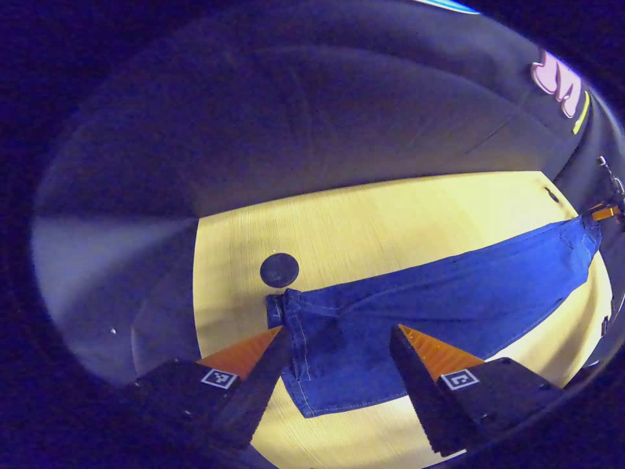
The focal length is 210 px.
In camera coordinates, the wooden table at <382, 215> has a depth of 34 centimetres.
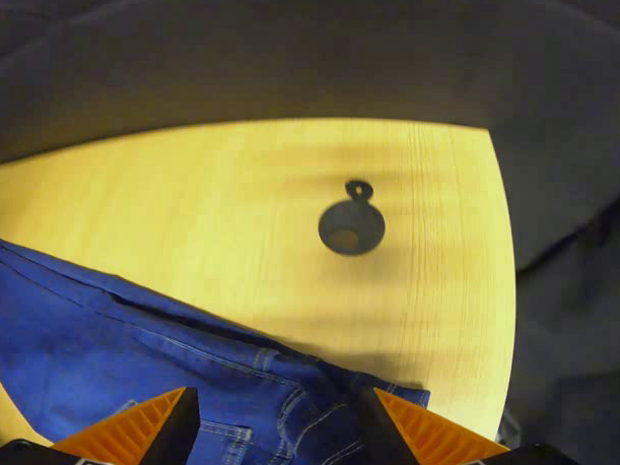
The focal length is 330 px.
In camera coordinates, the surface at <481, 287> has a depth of 24 centimetres.
